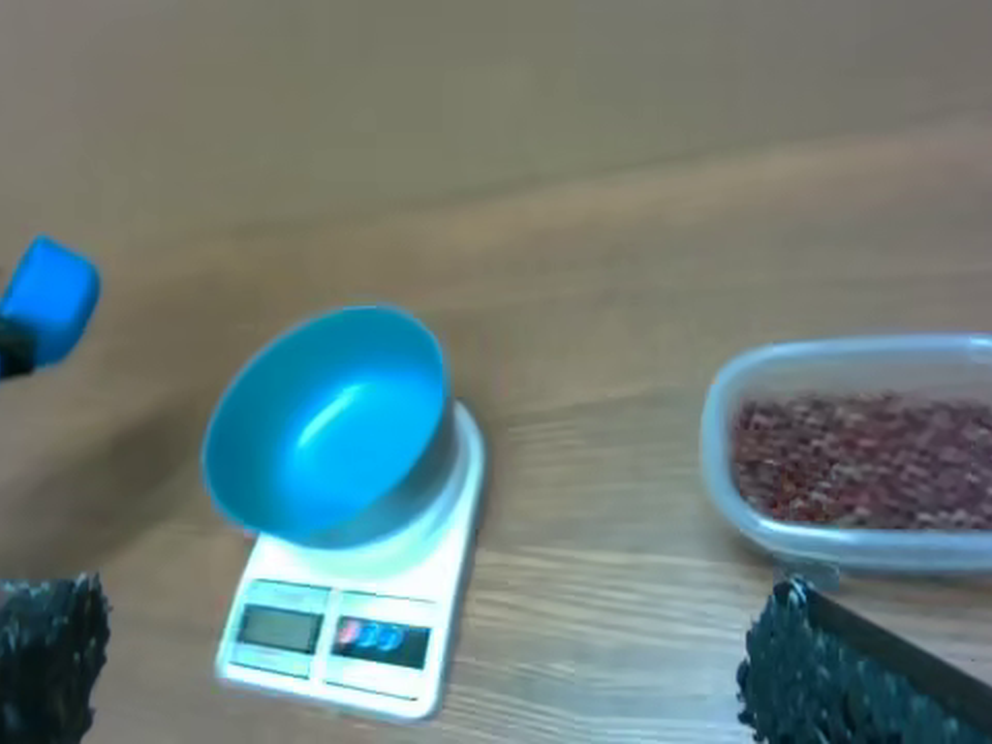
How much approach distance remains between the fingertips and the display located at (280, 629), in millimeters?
247 millimeters
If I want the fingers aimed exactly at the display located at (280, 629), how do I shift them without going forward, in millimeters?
left: 102 millimeters / down: 258 millimeters
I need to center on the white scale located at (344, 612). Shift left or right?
left
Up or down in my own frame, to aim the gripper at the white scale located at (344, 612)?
down
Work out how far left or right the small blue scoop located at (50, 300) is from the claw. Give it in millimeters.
left: 254 millimeters
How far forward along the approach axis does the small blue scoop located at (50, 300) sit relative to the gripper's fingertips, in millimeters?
340 millimeters
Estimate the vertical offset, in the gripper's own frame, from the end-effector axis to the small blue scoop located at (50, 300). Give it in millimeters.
down: 69 millimeters
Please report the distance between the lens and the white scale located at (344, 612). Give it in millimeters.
416 millimeters
